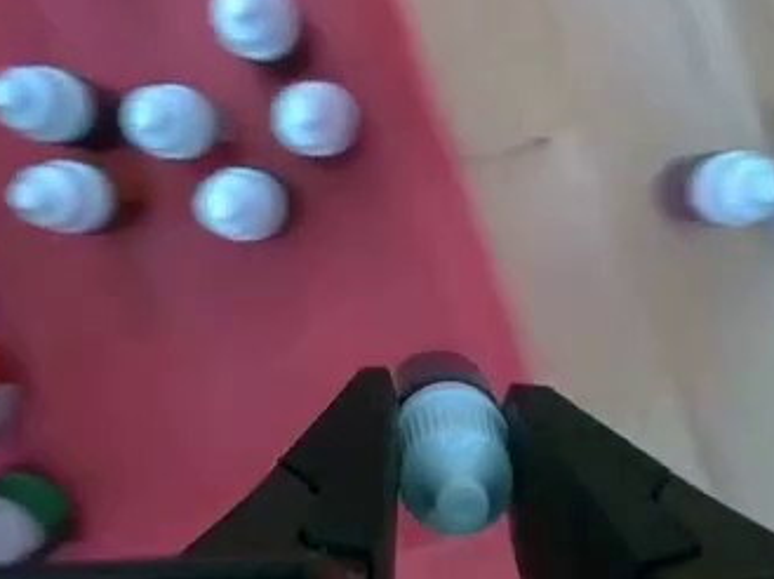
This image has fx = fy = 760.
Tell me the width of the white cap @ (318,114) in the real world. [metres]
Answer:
about 0.021 m
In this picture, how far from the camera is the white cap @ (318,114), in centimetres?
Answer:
about 16.9 cm
